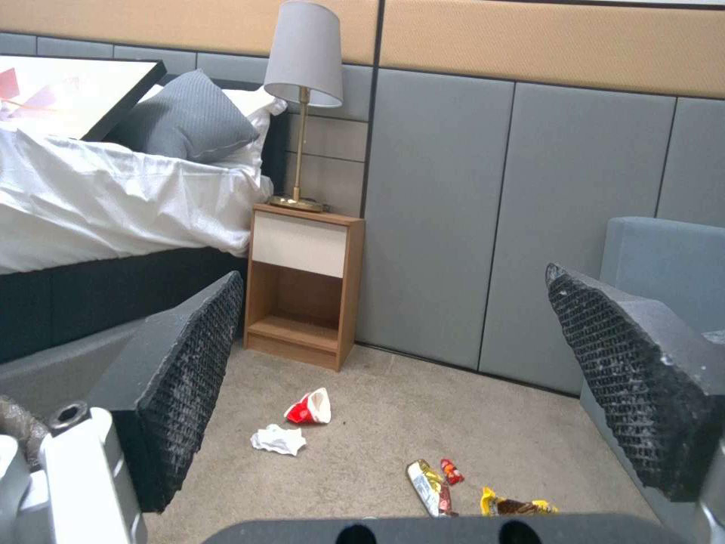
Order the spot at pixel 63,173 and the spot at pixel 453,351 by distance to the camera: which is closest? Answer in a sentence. That would be the spot at pixel 63,173.
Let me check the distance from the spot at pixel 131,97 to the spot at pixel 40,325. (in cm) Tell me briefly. Estimated: 65.0 centimeters.
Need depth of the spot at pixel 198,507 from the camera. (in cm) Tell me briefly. Approximately 74.0 centimeters.
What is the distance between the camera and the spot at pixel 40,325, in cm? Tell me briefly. Roughly 75.1 centimeters.
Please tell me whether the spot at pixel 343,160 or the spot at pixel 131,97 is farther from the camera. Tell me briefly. Farther: the spot at pixel 343,160
